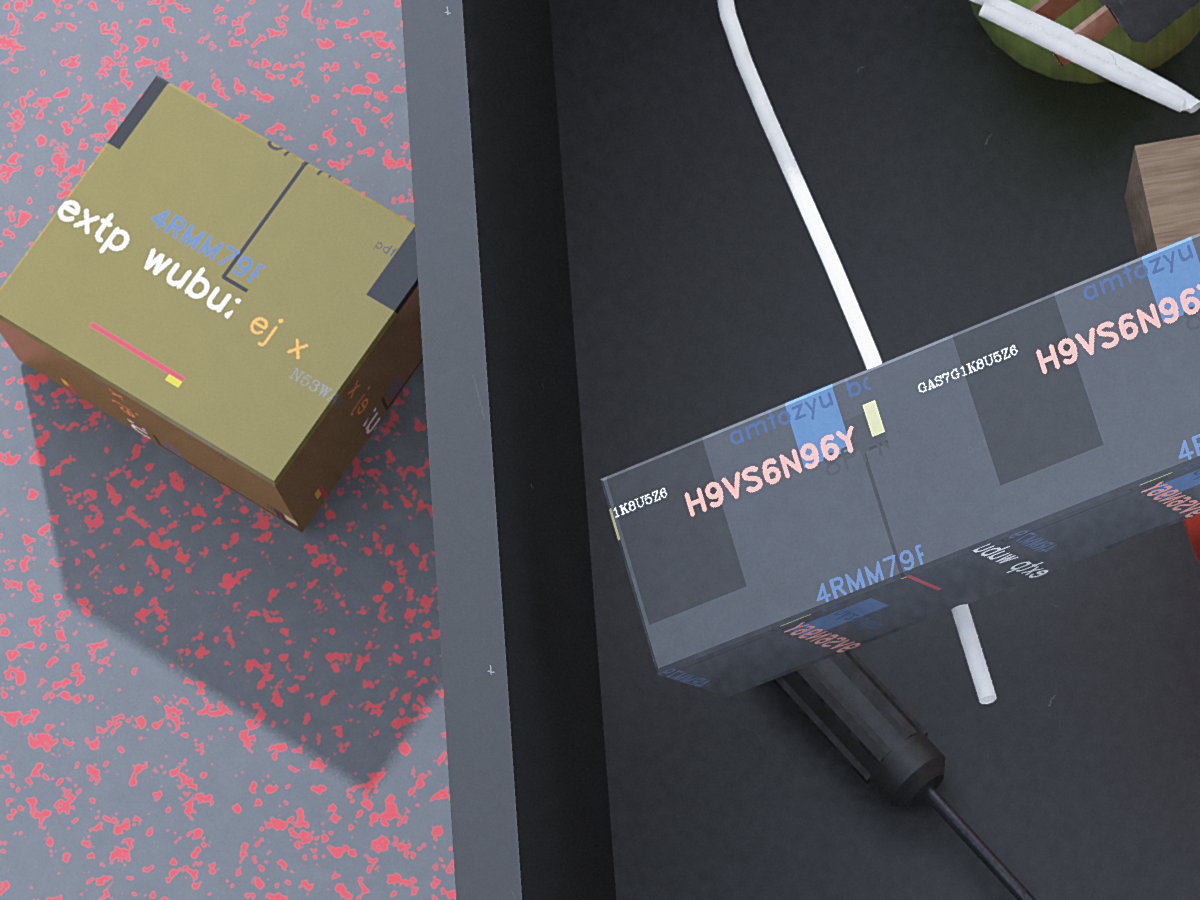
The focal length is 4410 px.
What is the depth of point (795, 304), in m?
1.04
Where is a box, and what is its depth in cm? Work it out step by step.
Position in the image: (223, 302)
Endpoints: (65, 199), (394, 401)
Span in the image = √((394 − 65)² + (401 − 199)²) = 386 px
True span ≈ 9.1 cm
Distance = focal length × true span / span in the image = 4410 × 9.1 / 386 = 104.0 cm
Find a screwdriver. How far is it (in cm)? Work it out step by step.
Position in the image: (882, 743)
Endpoints: (889, 803), (942, 754)
Span in the image = √((942 − 889)² + (803 − 754)²) = 72 px
True span ≈ 1.6 cm
Distance = focal length × true span / span in the image = 4410 × 1.6 / 72 = 98.0 cm
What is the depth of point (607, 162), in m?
1.06
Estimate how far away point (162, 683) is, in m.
1.03
